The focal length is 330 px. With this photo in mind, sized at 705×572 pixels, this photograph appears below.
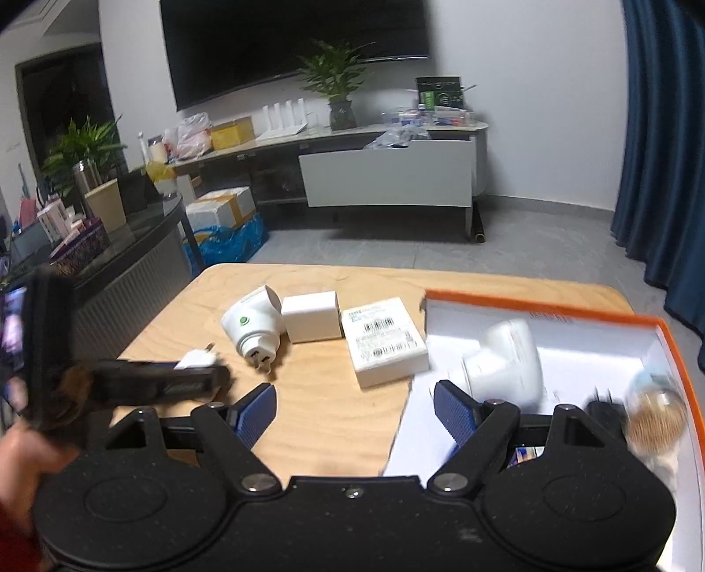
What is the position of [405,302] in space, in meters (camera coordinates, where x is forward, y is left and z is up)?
(0.340, -0.051, 0.007)

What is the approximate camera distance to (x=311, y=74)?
1.064 metres

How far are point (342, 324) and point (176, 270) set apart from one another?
578 mm

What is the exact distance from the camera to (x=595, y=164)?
1135 mm

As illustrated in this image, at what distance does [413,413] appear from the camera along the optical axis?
9.09 inches

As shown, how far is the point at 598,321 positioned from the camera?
22.1 centimetres

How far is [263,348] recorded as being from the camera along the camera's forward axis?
0.893ft

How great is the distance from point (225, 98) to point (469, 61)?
1.243 metres

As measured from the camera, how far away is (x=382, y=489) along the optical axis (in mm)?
55

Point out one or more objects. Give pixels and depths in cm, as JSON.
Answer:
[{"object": "orange-rimmed box", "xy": [551, 308], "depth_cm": 23.5}, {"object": "dark plug", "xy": [606, 412], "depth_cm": 17.3}]

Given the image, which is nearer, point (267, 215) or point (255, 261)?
point (255, 261)

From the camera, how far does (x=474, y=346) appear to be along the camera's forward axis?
0.890 feet

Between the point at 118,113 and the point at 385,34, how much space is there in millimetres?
1897

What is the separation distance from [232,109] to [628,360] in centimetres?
188.7

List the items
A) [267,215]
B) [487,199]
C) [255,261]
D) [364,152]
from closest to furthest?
1. [364,152]
2. [255,261]
3. [487,199]
4. [267,215]

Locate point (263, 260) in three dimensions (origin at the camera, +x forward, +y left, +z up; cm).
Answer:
(131.2, 38.3, 20.6)

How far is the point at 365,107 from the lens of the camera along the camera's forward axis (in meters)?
1.322

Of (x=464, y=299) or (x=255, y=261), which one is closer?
(x=464, y=299)
